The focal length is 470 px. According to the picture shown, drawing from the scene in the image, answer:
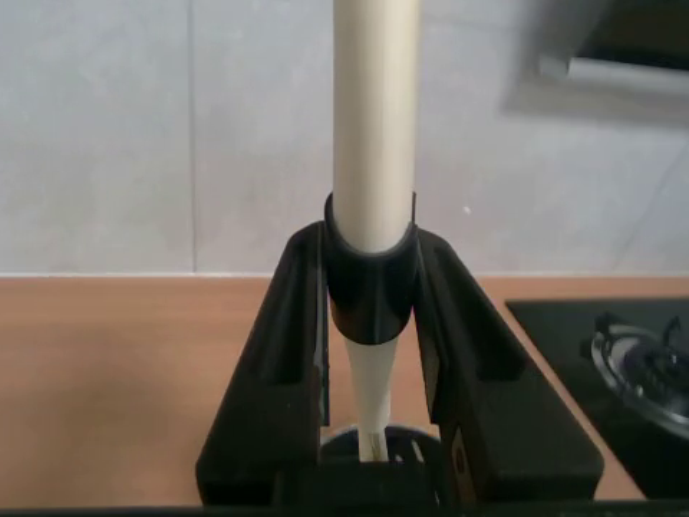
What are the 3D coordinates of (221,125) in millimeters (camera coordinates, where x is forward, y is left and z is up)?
(603, 160, 172)

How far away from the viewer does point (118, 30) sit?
51.3 centimetres

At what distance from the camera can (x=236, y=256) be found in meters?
0.718

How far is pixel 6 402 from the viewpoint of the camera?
46.3 centimetres

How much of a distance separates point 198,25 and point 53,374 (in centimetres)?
42.3

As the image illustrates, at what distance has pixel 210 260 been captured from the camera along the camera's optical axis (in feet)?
2.327

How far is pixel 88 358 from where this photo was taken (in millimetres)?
530

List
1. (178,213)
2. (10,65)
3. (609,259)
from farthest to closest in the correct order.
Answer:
1. (609,259)
2. (178,213)
3. (10,65)

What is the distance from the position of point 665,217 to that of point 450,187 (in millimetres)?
380

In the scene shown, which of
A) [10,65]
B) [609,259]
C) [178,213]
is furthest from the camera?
[609,259]

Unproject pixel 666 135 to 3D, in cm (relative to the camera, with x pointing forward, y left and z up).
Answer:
(68.0, -46.2, 17.6)

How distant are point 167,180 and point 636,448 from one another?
24.83 inches

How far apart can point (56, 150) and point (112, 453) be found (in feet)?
1.227

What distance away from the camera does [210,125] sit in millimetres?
600

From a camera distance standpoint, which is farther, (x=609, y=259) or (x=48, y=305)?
(x=609, y=259)

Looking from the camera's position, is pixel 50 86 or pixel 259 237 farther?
pixel 259 237

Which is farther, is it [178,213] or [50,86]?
[178,213]

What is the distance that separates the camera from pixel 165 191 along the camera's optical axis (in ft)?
2.106

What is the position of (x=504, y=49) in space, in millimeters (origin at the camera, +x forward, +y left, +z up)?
(588, -198, 260)

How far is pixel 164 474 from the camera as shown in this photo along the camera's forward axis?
0.438 metres

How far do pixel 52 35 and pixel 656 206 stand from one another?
0.863m

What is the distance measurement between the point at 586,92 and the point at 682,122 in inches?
6.74

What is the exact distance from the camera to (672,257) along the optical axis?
0.825 m
